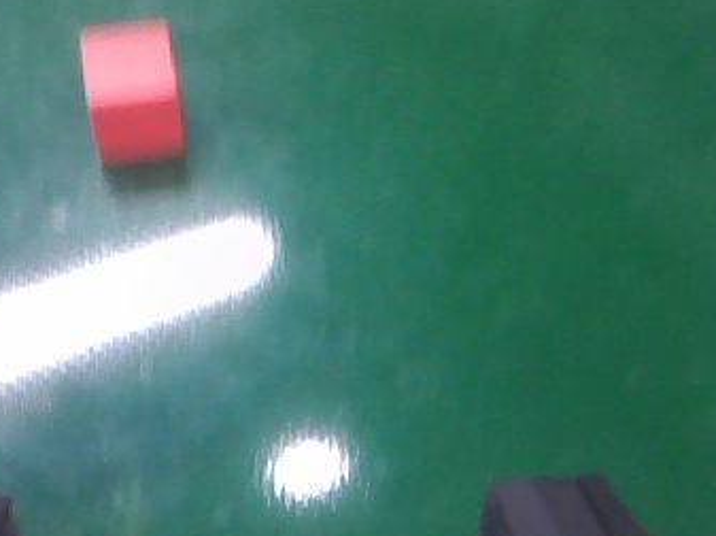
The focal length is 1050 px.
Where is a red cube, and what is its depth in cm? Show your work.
Position in the image: (130, 69)
Opposite edges: (124, 24), (141, 159)
Size in the image = √((141 − 124)² + (159 − 24)²) = 136 px
Physical size ≈ 5.3 cm
Distance = focal length × physical size / size in the image = 1050 × 5.3 / 136 = 40.9 cm
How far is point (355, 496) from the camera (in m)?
0.333
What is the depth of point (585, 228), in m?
0.391
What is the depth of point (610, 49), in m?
0.446
